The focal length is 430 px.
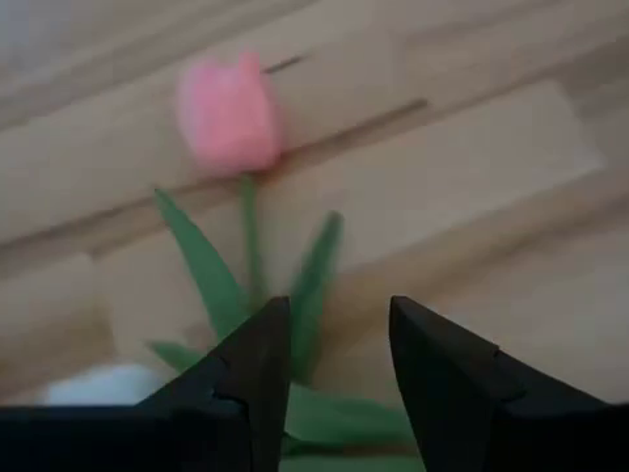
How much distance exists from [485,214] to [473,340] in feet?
0.330

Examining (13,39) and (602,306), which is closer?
(602,306)

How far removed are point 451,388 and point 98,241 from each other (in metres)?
0.158

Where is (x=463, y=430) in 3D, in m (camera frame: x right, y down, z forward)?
(0.024, 0.031, 0.067)

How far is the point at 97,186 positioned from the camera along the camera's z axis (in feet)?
0.593

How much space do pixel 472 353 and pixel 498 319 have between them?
0.323 feet

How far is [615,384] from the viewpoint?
0.155 m

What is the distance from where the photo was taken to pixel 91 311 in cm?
17.3

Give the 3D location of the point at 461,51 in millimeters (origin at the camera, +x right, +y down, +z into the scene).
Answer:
(61, -77, 178)

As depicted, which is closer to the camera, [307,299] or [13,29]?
[307,299]

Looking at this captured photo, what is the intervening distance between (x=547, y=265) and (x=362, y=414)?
0.295 ft

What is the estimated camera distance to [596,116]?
170 millimetres

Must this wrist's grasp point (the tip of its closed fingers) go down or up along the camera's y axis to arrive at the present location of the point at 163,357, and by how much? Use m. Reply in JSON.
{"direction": "down", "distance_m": 0.029}

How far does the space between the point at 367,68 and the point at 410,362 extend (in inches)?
5.26

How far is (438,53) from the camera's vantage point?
0.179m

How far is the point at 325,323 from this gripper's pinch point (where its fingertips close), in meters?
0.058

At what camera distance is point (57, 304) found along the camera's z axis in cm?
17.4

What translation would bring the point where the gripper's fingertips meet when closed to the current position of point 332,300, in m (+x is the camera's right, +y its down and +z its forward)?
(-0.001, 0.005, 0.057)

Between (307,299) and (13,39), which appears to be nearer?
(307,299)

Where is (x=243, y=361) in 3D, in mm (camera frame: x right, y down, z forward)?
(-12, 20, 68)

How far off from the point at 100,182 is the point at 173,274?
53mm

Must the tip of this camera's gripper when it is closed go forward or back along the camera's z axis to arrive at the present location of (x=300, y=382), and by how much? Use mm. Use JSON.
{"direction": "forward", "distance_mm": 51}

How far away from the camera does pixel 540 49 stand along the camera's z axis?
17.6cm

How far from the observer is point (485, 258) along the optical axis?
0.540 ft

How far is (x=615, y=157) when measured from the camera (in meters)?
0.167
